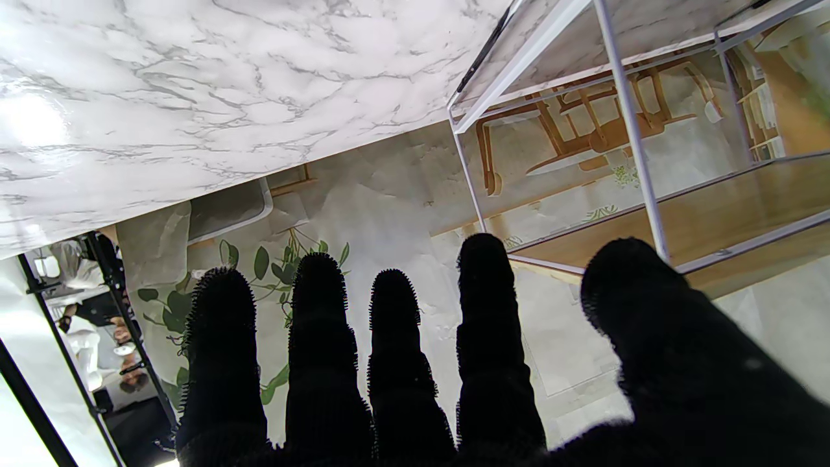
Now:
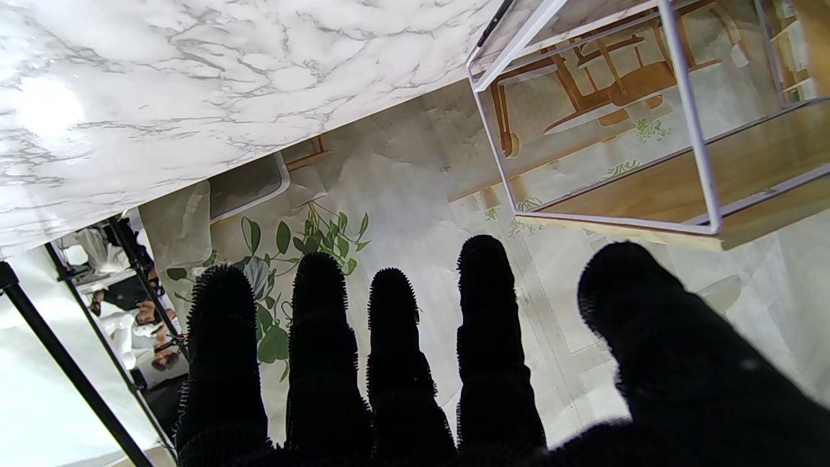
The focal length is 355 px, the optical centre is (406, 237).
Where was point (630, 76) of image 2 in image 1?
[609, 125]
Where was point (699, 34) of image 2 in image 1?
[674, 90]
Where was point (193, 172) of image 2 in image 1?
[169, 194]
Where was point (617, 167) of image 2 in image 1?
[596, 210]
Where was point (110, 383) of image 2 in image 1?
[69, 405]
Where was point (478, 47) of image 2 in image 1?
[458, 92]
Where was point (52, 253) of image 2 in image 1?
[24, 265]
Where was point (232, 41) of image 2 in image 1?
[202, 77]
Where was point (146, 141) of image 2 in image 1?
[116, 164]
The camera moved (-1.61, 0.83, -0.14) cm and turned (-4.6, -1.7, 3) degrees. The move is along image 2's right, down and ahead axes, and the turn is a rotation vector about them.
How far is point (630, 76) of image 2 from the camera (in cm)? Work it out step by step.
Same point in image 1: (609, 125)
Lens distortion: small
Corrected for the turn = (609, 125) rotated by (4.6, 1.7, -3) degrees = (623, 79)
Disparity in x = 623 − 630 = -7 px, too small to triangulate
Estimated depth ≈ 71.5 cm
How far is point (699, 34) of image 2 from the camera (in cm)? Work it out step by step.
Same point in image 1: (674, 90)
Lens distortion: small
Corrected for the turn = (674, 90) rotated by (4.6, 1.7, -3) degrees = (693, 36)
Disparity in x = 693 − 699 = -6 px, too small to triangulate
Estimated depth ≈ 73.7 cm
